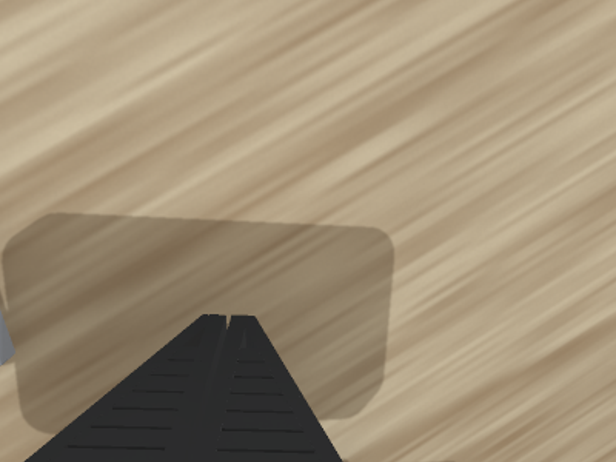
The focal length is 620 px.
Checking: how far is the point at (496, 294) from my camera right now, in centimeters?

15.4 centimeters

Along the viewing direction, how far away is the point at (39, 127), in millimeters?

114 millimeters

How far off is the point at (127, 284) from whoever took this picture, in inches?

5.1 inches

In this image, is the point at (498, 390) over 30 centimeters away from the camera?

No

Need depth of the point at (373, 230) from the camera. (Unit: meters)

0.139 meters

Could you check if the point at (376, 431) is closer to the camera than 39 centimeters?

Yes

